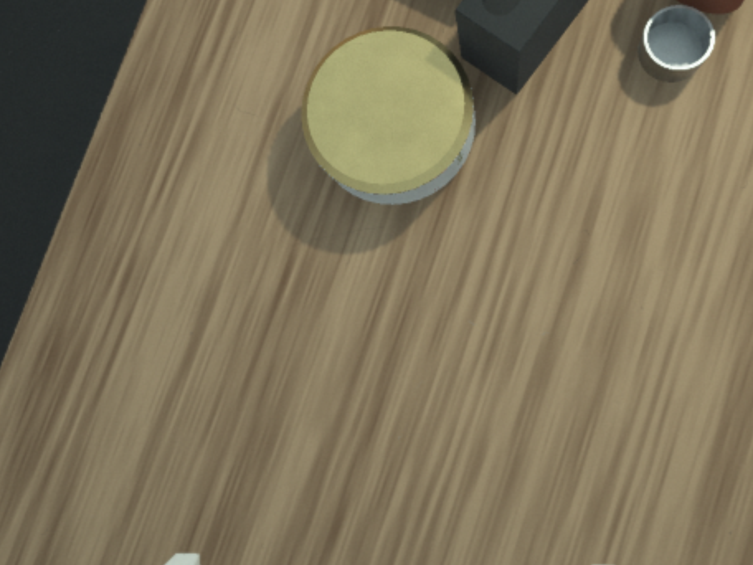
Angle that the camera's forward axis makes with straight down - 11°
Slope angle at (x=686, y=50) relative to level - 0°
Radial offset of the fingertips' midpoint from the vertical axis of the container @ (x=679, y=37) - 21.7 centimeters
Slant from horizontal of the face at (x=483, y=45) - 90°
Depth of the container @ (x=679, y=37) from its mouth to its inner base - 1.6 centimeters
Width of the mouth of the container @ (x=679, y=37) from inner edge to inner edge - 3.0 centimeters
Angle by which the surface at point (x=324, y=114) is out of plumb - 90°
